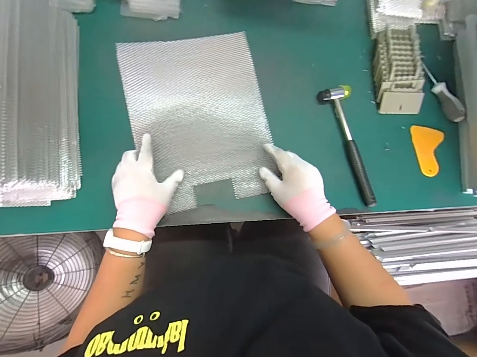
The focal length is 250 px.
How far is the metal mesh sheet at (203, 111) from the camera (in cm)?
46.0
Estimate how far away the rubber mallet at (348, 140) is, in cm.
48.1
